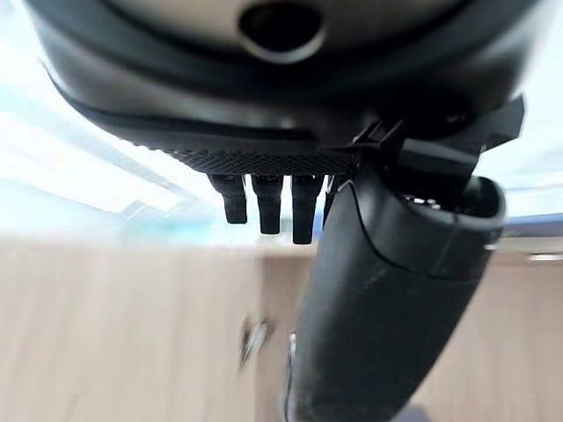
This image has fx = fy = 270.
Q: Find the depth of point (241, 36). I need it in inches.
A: Approximately 1.6 in.
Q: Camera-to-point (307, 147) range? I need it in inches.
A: Approximately 2.4 in.
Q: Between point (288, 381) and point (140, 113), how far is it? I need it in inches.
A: Approximately 3.7 in.
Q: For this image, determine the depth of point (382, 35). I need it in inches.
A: Approximately 1.6 in.
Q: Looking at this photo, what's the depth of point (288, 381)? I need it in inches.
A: Approximately 3.8 in.
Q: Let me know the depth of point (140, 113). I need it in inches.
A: Approximately 2.1 in.
